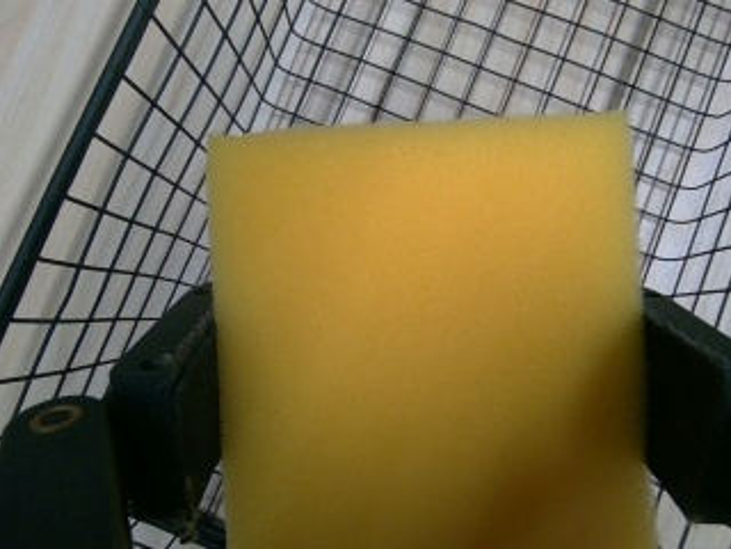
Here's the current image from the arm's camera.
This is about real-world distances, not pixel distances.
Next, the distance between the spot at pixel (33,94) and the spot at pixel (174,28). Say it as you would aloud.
five centimetres
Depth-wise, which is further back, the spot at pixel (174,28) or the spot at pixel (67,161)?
the spot at pixel (174,28)
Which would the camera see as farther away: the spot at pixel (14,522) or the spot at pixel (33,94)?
the spot at pixel (33,94)
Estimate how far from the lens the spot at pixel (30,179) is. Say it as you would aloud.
seventeen centimetres
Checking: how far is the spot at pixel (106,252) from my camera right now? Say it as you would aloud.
seventeen centimetres
